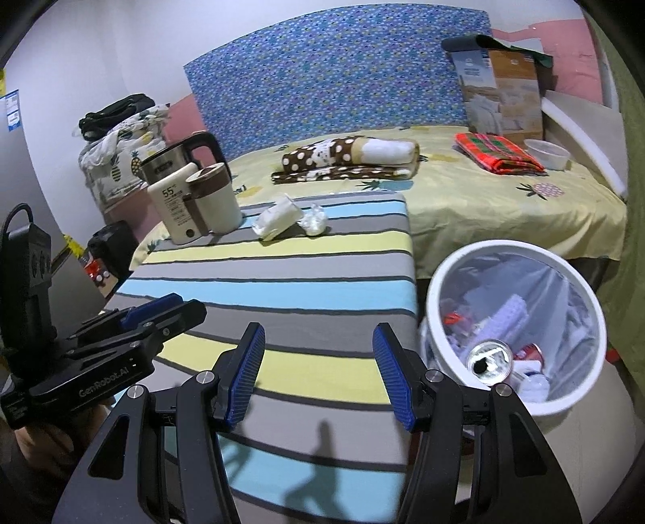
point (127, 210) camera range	104.0 centimeters
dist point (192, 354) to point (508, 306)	37.8 centimeters
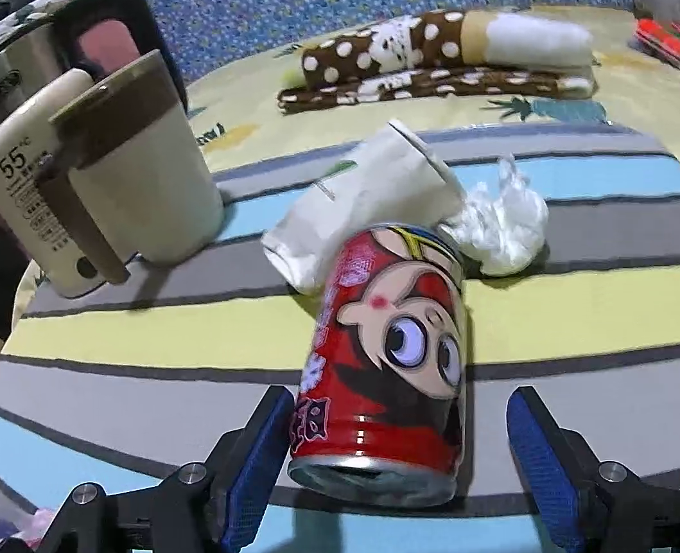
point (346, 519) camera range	11.9 centimeters
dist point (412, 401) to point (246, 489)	4.8 centimeters
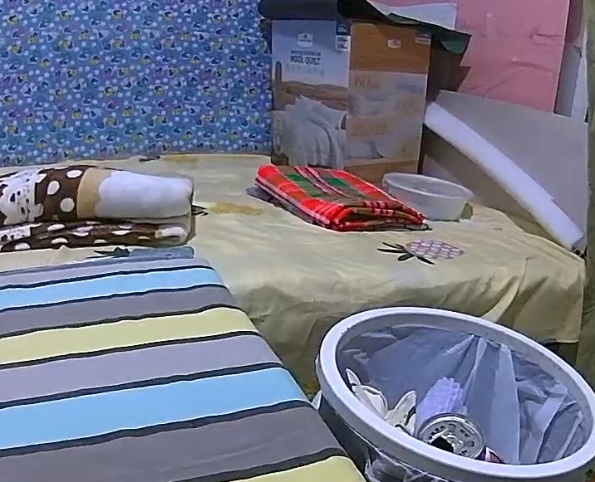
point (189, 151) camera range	160.3 centimeters
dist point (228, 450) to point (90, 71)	139.7 centimeters
